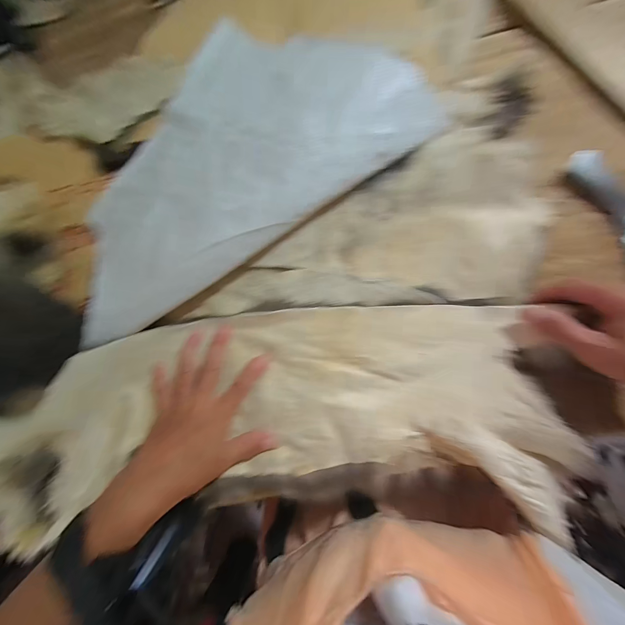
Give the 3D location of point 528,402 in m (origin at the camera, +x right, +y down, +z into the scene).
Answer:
(0.184, 0.077, 0.235)

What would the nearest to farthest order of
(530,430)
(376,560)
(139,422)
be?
(376,560) → (530,430) → (139,422)

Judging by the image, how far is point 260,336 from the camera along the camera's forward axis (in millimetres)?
288

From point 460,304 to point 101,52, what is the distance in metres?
0.533

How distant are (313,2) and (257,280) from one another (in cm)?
31.3

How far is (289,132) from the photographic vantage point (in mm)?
261

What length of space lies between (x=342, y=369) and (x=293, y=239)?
0.468 feet

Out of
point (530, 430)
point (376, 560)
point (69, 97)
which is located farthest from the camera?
point (69, 97)

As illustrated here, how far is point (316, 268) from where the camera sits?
28.8 centimetres

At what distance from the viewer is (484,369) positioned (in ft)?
0.813

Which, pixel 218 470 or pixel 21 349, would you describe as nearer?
pixel 218 470

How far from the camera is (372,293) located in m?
0.273

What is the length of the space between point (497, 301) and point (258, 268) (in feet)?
0.770

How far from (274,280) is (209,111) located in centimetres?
19.8

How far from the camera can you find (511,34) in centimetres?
28.7

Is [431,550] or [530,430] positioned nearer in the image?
[431,550]

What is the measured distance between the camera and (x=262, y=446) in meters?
0.269

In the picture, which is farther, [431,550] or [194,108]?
[194,108]

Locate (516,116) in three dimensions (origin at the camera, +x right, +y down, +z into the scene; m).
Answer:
(0.197, -0.189, 0.266)

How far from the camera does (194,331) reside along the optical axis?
29.3 cm

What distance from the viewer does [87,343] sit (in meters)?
0.267

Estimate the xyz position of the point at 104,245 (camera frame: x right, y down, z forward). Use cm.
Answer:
(-22.7, -7.2, 30.1)

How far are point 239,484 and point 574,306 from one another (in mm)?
332
